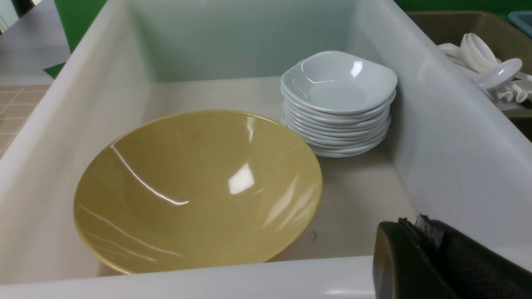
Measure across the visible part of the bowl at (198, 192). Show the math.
True span: about 21.2 cm
Opposite edges: (74, 200), (322, 178)
Span in pixels = sqrt((322 - 74)^2 + (200 - 178)^2) = 249 px
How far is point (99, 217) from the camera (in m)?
0.322
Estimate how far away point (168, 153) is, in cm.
41.3
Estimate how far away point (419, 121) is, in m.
0.416
